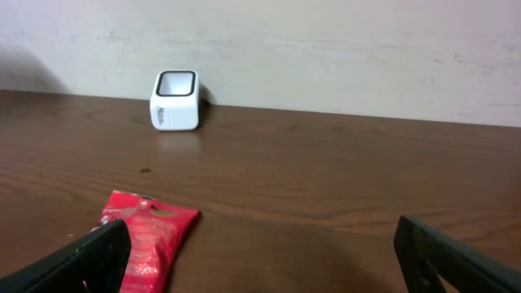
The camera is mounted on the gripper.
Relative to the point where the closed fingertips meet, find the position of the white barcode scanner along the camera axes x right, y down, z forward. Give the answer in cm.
(-15.1, -11.6, 38.4)
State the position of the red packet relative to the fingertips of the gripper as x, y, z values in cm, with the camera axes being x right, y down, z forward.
(-10.2, 4.3, 17.6)
